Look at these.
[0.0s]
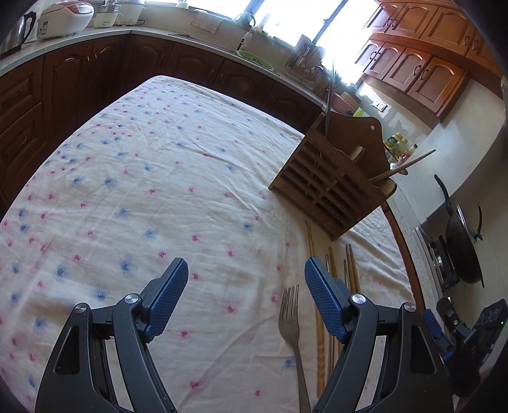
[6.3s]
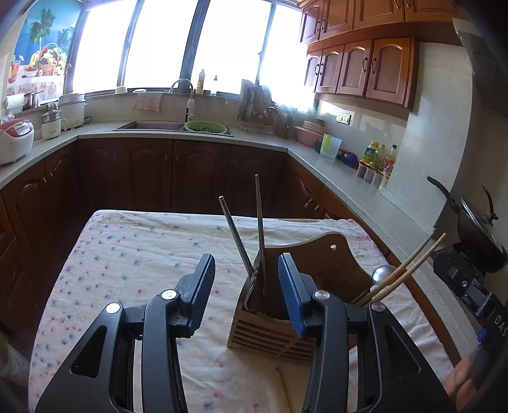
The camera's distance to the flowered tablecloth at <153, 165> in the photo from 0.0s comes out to 21.7 centimeters.
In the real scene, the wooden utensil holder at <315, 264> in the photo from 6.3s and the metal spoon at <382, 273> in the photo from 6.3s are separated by 8.8 centimeters, point to point.
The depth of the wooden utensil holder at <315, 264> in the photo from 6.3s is 19.4 centimeters.
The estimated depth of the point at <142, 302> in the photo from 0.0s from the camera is 6.9 centimeters.
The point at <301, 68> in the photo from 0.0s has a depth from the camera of 121.7 centimeters.
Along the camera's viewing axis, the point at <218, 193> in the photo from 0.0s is 24.1 centimeters out.
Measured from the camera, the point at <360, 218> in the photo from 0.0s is 25.4 centimeters away.
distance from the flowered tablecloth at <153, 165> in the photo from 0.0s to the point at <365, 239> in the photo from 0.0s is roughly 40.5 centimeters
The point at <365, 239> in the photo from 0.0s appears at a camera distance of 35.0 centimeters.
